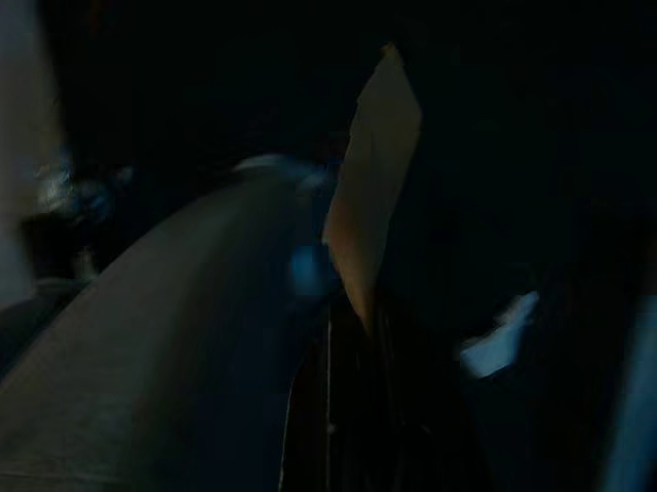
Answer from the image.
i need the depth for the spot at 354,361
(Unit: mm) 77
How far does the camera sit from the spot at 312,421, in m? 0.067
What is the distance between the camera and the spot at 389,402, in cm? 6.9
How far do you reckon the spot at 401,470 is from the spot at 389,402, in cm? 1.1
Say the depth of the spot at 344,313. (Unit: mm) 87
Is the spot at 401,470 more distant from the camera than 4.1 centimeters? yes
